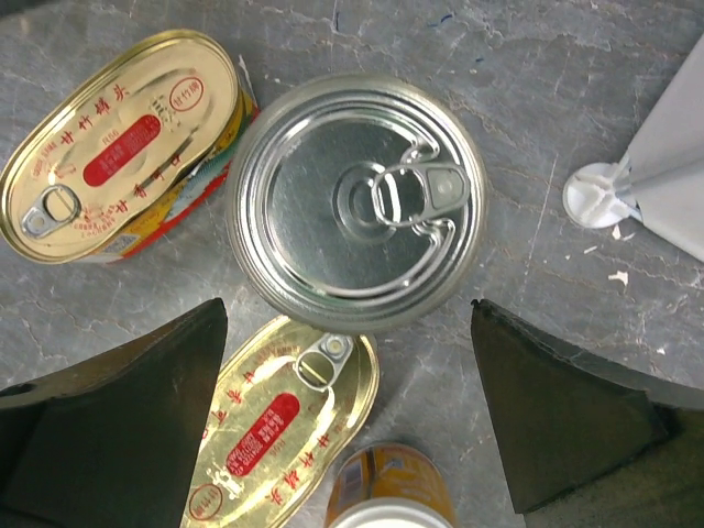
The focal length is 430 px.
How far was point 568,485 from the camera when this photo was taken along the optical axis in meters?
0.08

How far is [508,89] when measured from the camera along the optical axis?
0.807 ft

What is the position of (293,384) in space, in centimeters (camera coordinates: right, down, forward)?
(-2.9, 5.9, 21.1)

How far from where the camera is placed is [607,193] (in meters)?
0.22

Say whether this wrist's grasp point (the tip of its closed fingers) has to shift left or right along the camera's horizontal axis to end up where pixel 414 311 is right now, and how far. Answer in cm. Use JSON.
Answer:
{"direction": "right", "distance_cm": 2.2}

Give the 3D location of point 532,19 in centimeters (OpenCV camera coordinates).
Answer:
(10.5, -14.2, 24.6)

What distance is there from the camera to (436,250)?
141 millimetres

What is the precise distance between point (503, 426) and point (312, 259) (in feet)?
0.25

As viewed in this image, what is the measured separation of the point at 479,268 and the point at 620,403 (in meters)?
0.18

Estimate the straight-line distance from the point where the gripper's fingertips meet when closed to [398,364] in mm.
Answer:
109

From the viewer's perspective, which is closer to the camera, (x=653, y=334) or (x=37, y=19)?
(x=653, y=334)

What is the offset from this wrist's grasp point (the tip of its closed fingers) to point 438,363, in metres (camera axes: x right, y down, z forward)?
(0.051, 0.039, 0.096)

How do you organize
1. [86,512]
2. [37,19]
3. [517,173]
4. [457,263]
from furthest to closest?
[37,19] → [517,173] → [457,263] → [86,512]

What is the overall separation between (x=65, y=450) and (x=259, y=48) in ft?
0.81

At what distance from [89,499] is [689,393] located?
0.349 ft

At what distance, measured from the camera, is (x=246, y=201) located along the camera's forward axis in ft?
0.47

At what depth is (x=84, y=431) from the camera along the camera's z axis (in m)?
0.07

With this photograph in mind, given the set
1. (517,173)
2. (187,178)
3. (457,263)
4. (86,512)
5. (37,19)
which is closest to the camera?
(86,512)

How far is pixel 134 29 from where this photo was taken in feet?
0.86

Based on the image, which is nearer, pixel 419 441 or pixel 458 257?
pixel 458 257

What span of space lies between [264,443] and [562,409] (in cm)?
16.3

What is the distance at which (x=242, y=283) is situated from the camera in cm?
25.4

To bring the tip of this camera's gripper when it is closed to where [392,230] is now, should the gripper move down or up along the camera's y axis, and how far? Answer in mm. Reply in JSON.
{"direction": "up", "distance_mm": 28}

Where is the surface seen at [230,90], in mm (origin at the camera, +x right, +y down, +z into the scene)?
(-60, -87, 213)

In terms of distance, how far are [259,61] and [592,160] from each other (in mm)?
203

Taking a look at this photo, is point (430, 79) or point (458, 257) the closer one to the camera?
point (458, 257)

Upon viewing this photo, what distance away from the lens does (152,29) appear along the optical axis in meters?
0.26
